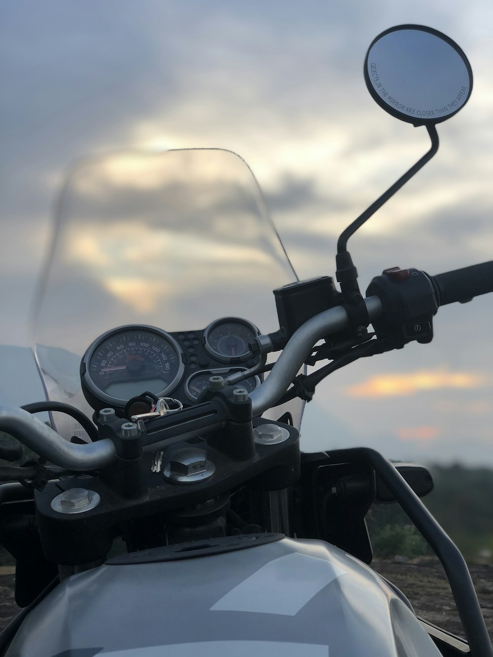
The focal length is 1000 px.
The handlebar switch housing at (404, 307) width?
Best guess: 0.081 m.

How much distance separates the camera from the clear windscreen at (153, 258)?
It's about 1.298 m away.

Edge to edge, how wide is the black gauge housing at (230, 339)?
Around 0.072 m across.

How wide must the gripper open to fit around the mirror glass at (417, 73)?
About 0.108 m.

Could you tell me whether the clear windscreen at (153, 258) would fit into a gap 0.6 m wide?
yes

